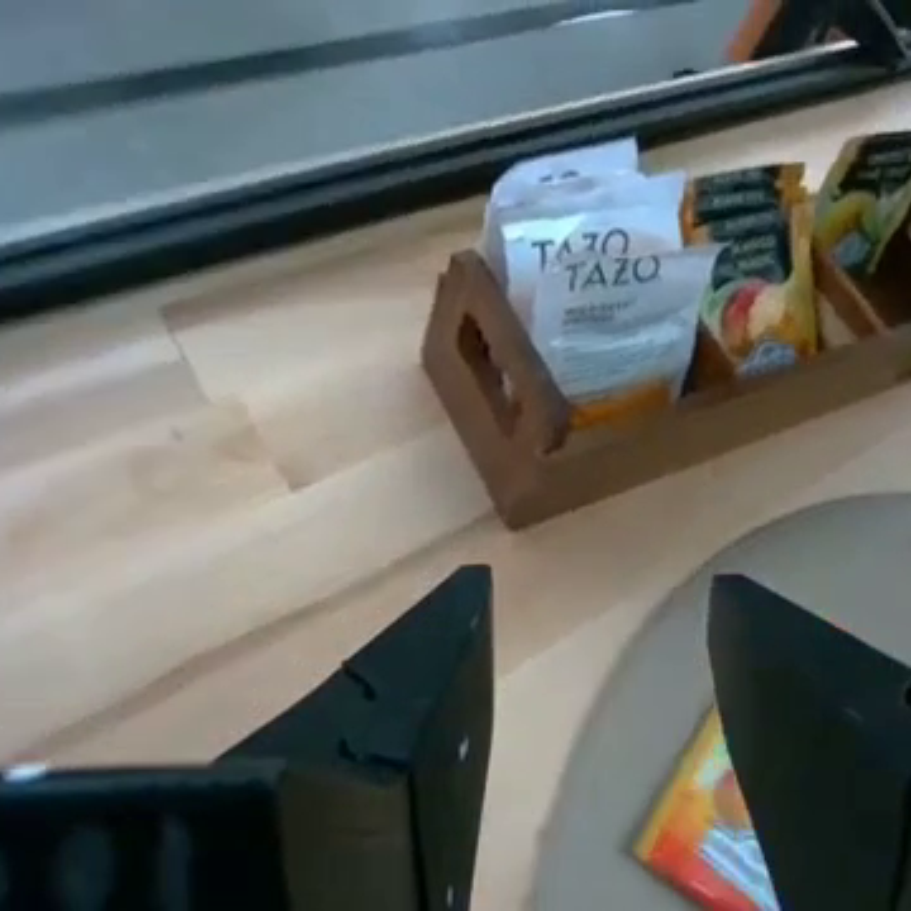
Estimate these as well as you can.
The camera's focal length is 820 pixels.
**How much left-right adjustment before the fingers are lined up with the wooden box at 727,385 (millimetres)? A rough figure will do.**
55 mm to the right

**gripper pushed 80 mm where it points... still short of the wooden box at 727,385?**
Yes

